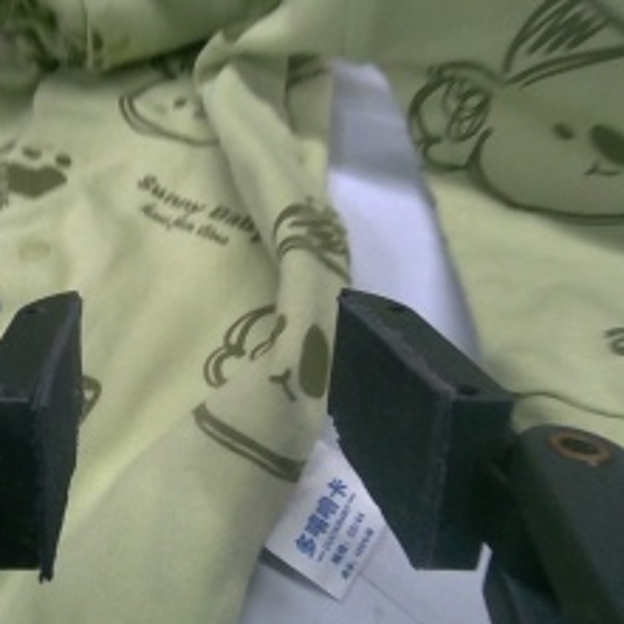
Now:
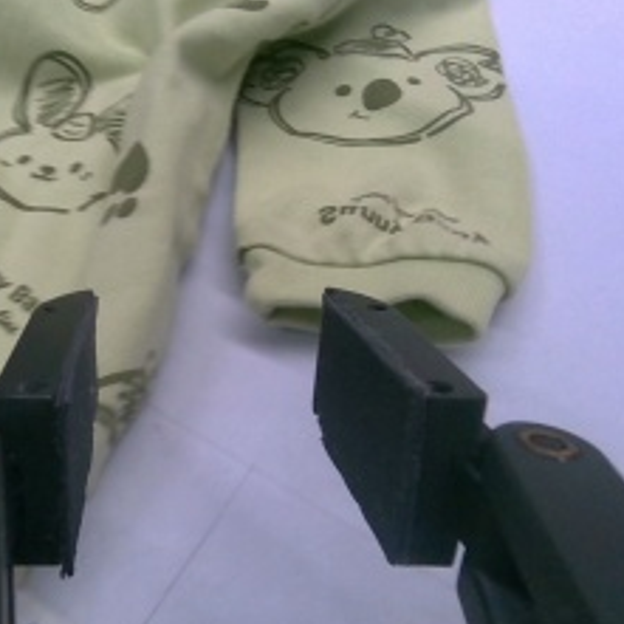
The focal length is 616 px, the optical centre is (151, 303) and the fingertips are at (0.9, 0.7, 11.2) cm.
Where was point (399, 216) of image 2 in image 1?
out of view
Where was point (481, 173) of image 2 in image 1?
out of view
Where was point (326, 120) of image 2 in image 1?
[554, 185]
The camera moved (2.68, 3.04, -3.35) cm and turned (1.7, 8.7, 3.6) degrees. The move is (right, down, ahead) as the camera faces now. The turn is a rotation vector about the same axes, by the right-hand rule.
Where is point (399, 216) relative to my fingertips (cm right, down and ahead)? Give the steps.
In image 1: out of view, so can't triangulate
Estimated depth: about 17.8 cm
Right of the camera = (x - centre x) * depth / focal length = (399 - 151) * 17.8 / 616 = 7.2 cm
Down from the camera = (y - centre y) * depth / focal length = (216 - 303) * 17.8 / 616 = -2.5 cm
From the fingertips = (right, down, depth) - fingertips = (7.2, -2.5, 17.8) - (0.9, 0.7, 11.2) = (6.3, -3.2, 6.6) cm
If I closed now, would that point be between the fingertips? no
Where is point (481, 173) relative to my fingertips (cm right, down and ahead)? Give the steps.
In image 1: out of view, so can't triangulate
Estimated depth: about 18.5 cm
Right of the camera = (x - centre x) * depth / focal length = (481 - 151) * 18.5 / 616 = 9.9 cm
Down from the camera = (y - centre y) * depth / focal length = (173 - 303) * 18.5 / 616 = -3.9 cm
From the fingertips = (right, down, depth) - fingertips = (9.9, -3.9, 18.5) - (0.9, 0.7, 11.2) = (9.0, -4.6, 7.3) cm
If I closed now, would that point be between the fingertips? no
